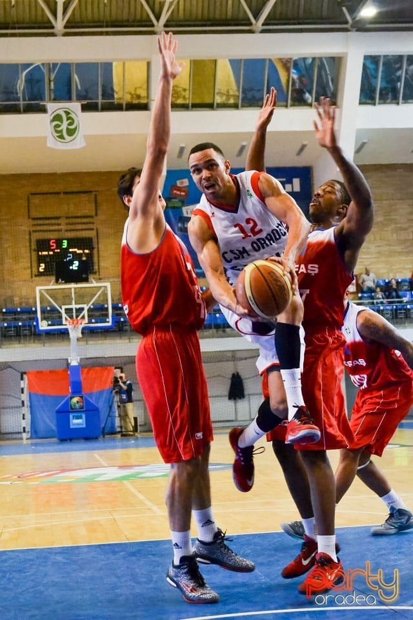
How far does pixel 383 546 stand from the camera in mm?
4895

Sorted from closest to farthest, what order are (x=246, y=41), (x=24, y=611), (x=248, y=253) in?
(x=24, y=611) → (x=248, y=253) → (x=246, y=41)

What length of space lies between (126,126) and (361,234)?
66.4 feet

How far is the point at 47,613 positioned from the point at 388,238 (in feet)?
82.3

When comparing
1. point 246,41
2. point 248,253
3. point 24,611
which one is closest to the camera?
point 24,611

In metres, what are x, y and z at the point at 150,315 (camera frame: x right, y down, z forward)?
(-0.34, 0.03, 4.32)

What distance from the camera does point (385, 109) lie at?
24.2m

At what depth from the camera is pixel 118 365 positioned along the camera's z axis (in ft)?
82.9

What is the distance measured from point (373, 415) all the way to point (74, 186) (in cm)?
2236

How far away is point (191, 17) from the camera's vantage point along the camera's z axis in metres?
23.4

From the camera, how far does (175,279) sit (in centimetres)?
429

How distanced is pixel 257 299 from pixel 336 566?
5.08ft

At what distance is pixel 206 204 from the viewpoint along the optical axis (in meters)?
4.59

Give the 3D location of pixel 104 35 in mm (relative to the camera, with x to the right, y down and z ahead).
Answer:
(-3289, -8884, 22984)

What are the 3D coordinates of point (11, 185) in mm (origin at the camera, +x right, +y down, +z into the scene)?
(-7222, -4620, 26281)

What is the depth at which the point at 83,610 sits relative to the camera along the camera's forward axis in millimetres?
3674

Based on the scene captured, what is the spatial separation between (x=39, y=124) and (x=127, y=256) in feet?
66.8

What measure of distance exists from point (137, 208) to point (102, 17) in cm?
2110

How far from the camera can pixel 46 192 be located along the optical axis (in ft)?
86.6

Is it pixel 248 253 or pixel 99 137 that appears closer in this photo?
pixel 248 253

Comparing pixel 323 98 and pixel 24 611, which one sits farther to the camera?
pixel 323 98

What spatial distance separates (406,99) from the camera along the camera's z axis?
2438 centimetres

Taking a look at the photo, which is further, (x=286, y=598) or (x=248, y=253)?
(x=248, y=253)
